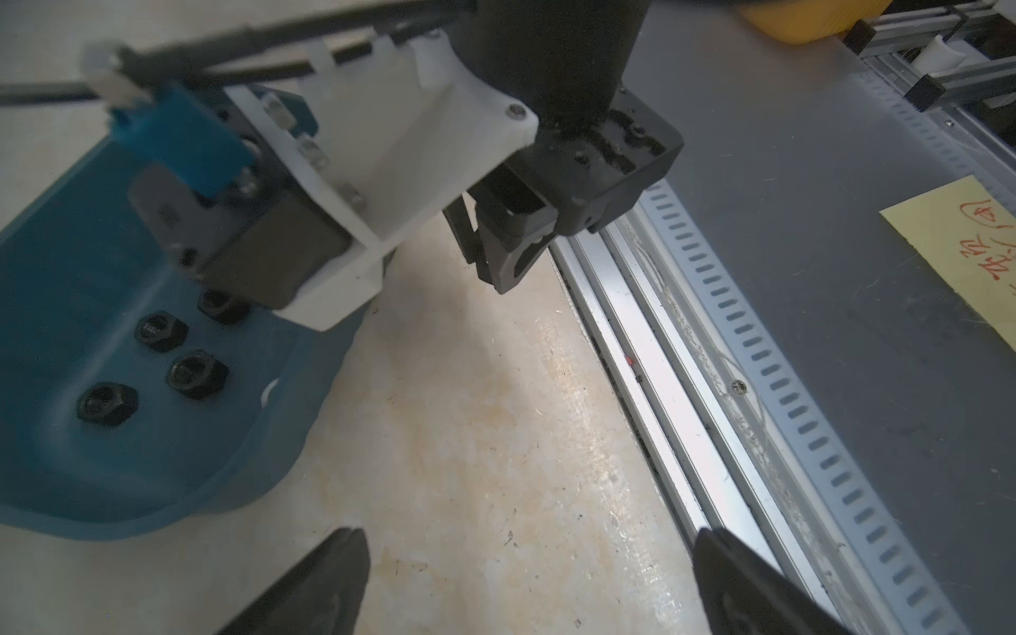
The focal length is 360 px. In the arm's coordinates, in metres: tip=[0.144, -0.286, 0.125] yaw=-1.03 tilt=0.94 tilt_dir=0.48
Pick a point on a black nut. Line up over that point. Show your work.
Black nut: at (107, 404)
Where the gripper would land: (503, 532)
Error right in the picture ~ -0.222 m
Error up in the picture ~ 0.061 m
Picture right, in the arm's axes = (cos(yaw), sin(yaw)) = (cos(-1.03), sin(-1.03)) = (0.515, -0.857)
Picture up, in the arm's axes = (-sin(yaw), cos(yaw)) = (0.857, 0.515)
Move = error right * picture right + error up * picture up = -0.222 * (0.515, -0.857) + 0.061 * (0.857, 0.515) = (-0.062, 0.222) m
New position = tip + move = (0.144, -0.286) + (-0.062, 0.222) = (0.082, -0.064) m
Distance to move = sqrt((-0.062)**2 + 0.222**2) = 0.230 m
Lined up to begin with (within 0.02 m)? 0.230 >= 0.02, so no
